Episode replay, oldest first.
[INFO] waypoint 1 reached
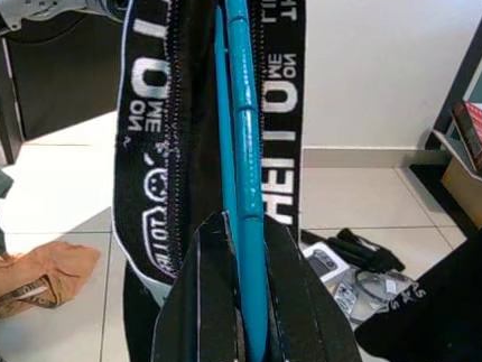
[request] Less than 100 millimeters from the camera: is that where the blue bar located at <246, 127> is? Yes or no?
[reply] yes
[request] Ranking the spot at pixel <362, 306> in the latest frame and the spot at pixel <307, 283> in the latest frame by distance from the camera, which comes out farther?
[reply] spot at pixel <362, 306> in the latest frame
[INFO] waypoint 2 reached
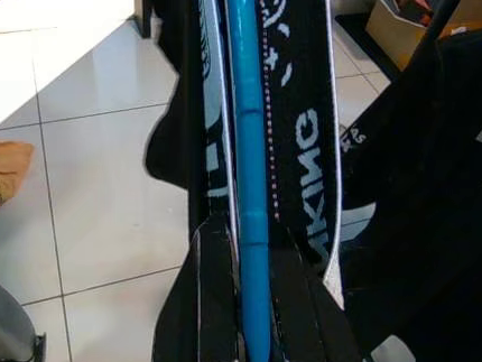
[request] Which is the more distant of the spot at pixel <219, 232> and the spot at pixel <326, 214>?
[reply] spot at pixel <326, 214>
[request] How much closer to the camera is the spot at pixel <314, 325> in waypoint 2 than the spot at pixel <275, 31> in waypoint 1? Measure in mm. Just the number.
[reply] 105
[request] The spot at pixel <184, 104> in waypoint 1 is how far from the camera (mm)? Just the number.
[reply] 170
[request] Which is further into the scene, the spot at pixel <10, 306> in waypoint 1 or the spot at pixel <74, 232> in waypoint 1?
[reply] spot at pixel <74, 232> in waypoint 1
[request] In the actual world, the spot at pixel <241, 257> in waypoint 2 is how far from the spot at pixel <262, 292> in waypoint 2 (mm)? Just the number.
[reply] 6
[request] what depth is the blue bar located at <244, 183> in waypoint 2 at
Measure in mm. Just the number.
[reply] 74
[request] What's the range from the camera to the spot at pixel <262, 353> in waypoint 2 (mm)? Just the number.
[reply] 72
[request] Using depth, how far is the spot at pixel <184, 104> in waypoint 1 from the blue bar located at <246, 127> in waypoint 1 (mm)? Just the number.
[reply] 96
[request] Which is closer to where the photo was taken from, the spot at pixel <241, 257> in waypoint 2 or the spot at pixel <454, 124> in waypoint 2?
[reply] spot at pixel <241, 257> in waypoint 2
